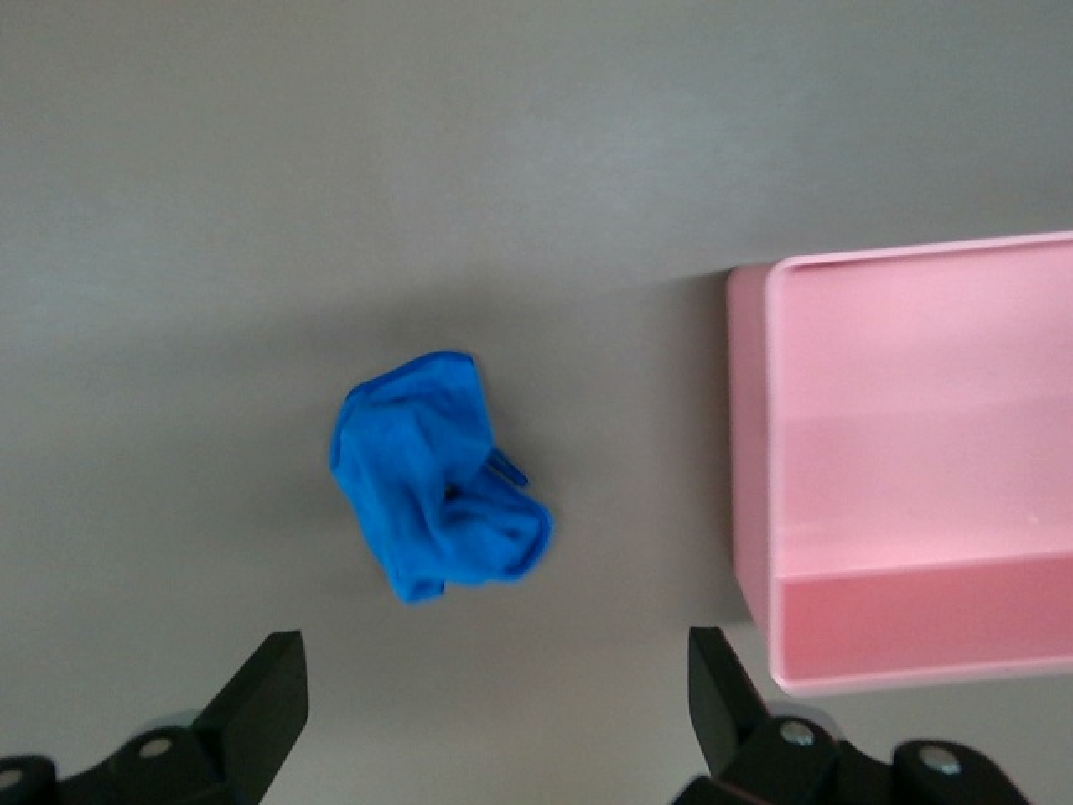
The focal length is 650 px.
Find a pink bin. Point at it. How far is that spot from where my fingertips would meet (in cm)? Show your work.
Where the fingertips would meet: at (497, 641), depth ≈ 16.4 cm
Pink bin: at (902, 376), depth ≈ 41.7 cm
Ahead = object depth - fingertip depth = 41.7 - 16.4 = 25.3 cm
Right of the fingertips ≈ 24.5 cm
Down from the fingertips ≈ -7.8 cm
Straight-line distance = √(ahead² + right² + down²) = √(25.3² + 24.5² + (-7.8)²) = 36.1 cm
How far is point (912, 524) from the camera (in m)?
0.443
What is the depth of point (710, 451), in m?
0.430
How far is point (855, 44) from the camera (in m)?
0.371
